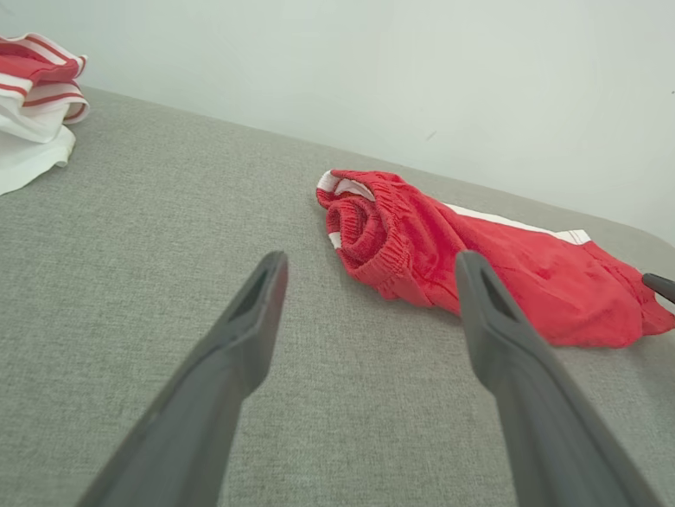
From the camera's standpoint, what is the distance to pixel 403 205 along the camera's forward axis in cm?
27.0

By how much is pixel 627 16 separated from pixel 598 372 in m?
0.573

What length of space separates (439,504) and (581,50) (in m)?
0.660

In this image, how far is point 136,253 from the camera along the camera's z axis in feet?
0.786

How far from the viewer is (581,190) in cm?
75.1

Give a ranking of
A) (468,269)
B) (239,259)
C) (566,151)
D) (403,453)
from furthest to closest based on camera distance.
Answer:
1. (566,151)
2. (239,259)
3. (403,453)
4. (468,269)

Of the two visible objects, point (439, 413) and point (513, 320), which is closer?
point (513, 320)

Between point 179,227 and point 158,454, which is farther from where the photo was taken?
point 179,227

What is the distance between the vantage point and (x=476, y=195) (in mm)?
480

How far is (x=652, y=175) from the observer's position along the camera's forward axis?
0.753 metres

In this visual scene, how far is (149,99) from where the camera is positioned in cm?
55.7

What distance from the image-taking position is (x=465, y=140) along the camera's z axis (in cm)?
65.8

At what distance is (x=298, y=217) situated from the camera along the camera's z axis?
311 millimetres

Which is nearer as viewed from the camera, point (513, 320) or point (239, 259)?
point (513, 320)

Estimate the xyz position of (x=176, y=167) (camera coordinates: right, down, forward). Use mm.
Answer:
(-118, -64, 318)

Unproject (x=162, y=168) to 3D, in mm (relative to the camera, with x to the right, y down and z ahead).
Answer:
(-125, -61, 310)

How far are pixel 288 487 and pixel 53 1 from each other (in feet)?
1.890

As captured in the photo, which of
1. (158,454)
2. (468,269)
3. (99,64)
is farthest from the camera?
(99,64)

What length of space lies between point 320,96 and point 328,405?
475 mm

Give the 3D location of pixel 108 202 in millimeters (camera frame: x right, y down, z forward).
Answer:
(-139, -32, 265)

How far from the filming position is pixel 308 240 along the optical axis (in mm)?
293

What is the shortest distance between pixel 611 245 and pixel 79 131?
56.1 cm

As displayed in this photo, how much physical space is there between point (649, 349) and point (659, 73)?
0.550 m
